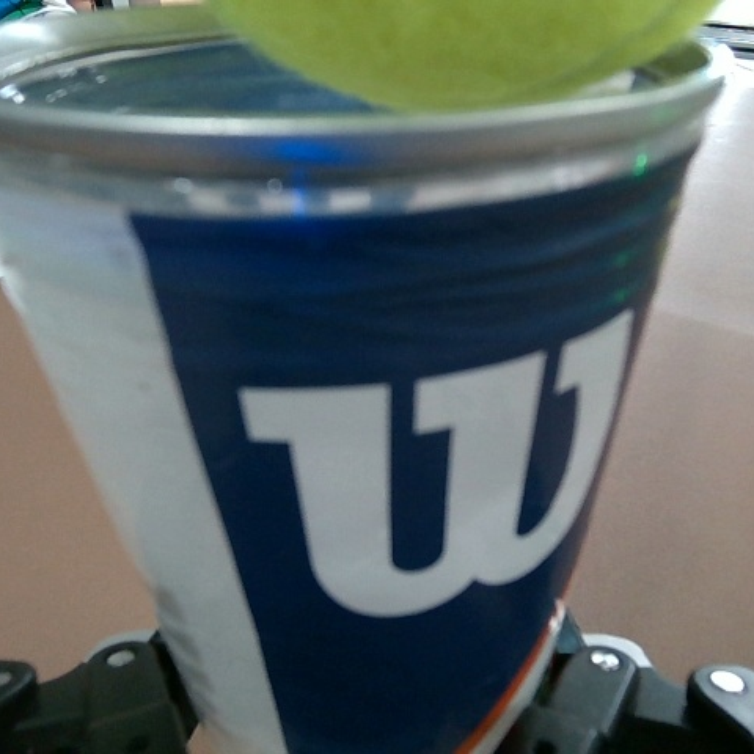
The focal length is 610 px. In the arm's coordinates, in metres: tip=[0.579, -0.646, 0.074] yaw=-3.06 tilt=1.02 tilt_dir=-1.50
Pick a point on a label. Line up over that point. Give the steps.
Label: pixel (380, 442)
Going straight down, the gripper lands at: (384, 734)
Offset right in the image ≈ 0.005 m
Offset up in the image ≈ -0.048 m (measured in the arm's xy plane; from this camera angle, the point appears above the landing spot)
Image right, in the arm's axes = (cos(yaw), sin(yaw)) = (cos(-3.06), sin(-3.06)) = (-0.997, -0.082)
Image up, in the arm's axes = (-sin(yaw), cos(yaw)) = (0.082, -0.997)
Move = offset right × image right + offset up × image up = 0.005 × (-0.997, -0.082) + (-0.048) × (0.082, -0.997) = (-0.009, 0.047) m
New position = tip + move = (0.579, -0.646) + (-0.009, 0.047) = (0.570, -0.599) m
Length of the move = √((-0.009)² + 0.047²) = 0.048 m
Already lined up (within 0.02 m)? 0.048 ≥ 0.02, so no
